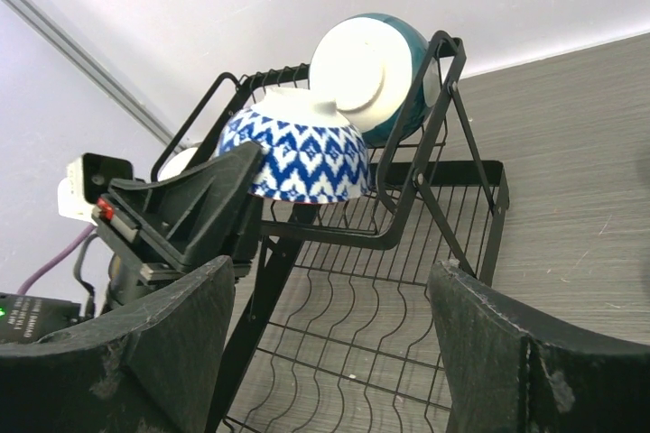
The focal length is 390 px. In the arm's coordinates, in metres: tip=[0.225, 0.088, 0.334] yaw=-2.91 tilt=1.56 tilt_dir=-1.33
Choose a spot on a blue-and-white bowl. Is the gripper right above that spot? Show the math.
Blue-and-white bowl: pixel (315, 171)
Going straight down, the gripper lands at: (484, 427)
Gap right in the picture: about -0.025 m
Gap up in the picture: about 0.092 m
Picture right, in the arm's axes = (cos(yaw), sin(yaw)) = (cos(-2.91), sin(-2.91)) = (-0.973, -0.230)
Picture up, in the arm's axes = (-sin(yaw), cos(yaw)) = (0.230, -0.973)
Move = gap right * picture right + gap up * picture up = -0.025 * (-0.973, -0.230) + 0.092 * (0.230, -0.973) = (0.045, -0.084) m
Goal = tip + move = (0.225, 0.088) + (0.045, -0.084) = (0.270, 0.004) m
Length of the move = sqrt(0.045^2 + (-0.084)^2) = 0.095 m
Lined up (within 0.02 m)? 0.095 >= 0.02, so no
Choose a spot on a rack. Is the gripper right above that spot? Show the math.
Rack: pixel (333, 338)
Going straight down, the gripper lands at: (484, 427)
Gap right in the picture: about -0.152 m
Gap up in the picture: about 0.111 m
Picture right, in the arm's axes = (cos(yaw), sin(yaw)) = (cos(-2.91), sin(-2.91)) = (-0.973, -0.230)
Picture up, in the arm's axes = (-sin(yaw), cos(yaw)) = (0.230, -0.973)
Move = gap right * picture right + gap up * picture up = -0.152 * (-0.973, -0.230) + 0.111 * (0.230, -0.973) = (0.173, -0.073) m
Goal = tip + move = (0.225, 0.088) + (0.173, -0.073) = (0.398, 0.015) m
Length of the move = sqrt(0.173^2 + (-0.073)^2) = 0.188 m
Lined up (within 0.02 m)? 0.188 >= 0.02, so no
